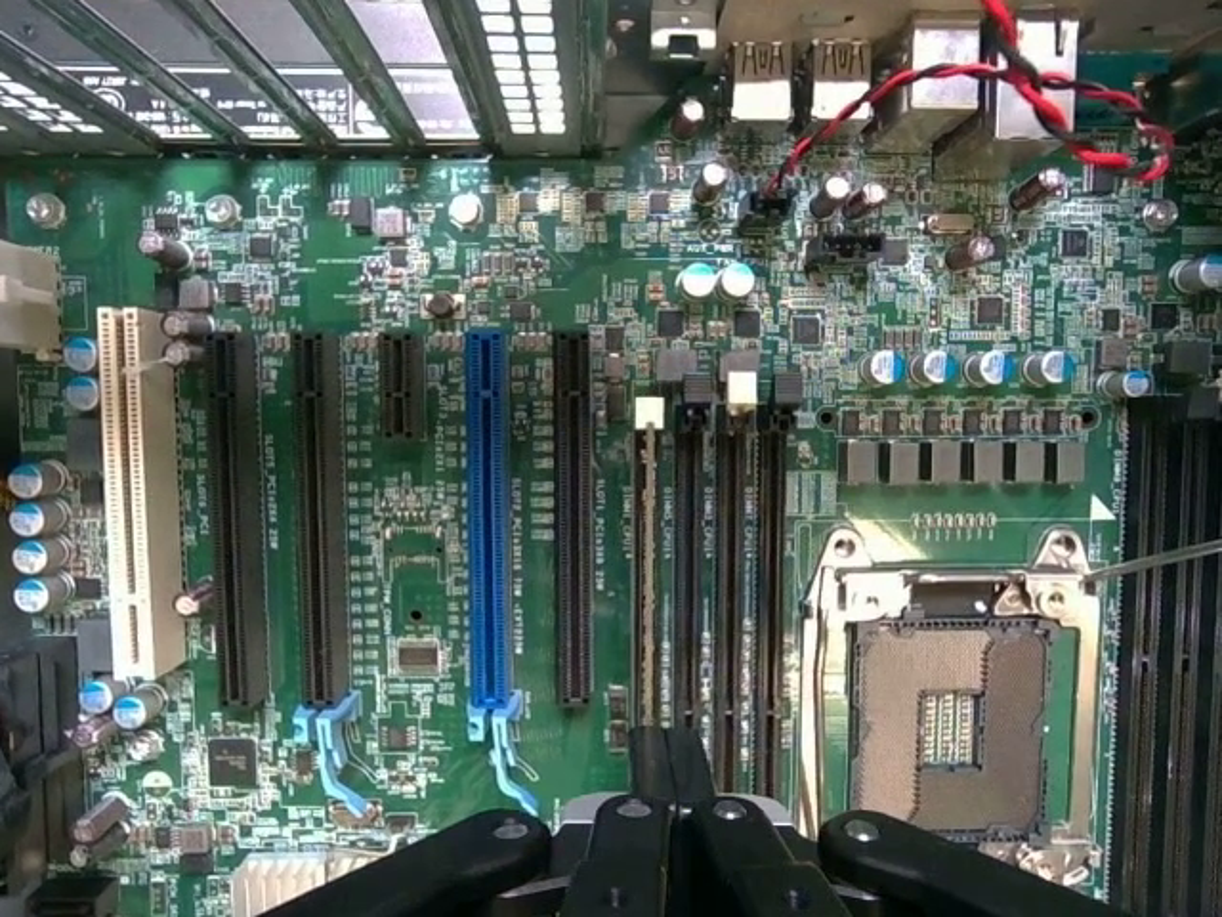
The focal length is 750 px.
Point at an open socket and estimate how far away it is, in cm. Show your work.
Position in the image: (946, 717)
Edges: (800, 682), (1096, 684)
Size in pixels = sqrt((1096 - 800)^2 + (684 - 682)^2) = 296 px
Actual size ≈ 7.8 cm
Depth = focal length * actual size / size in pixels = 750 * 7.8 / 296 = 19.8 cm
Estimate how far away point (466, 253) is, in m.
0.18
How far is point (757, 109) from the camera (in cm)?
16.7
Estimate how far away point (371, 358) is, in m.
0.18
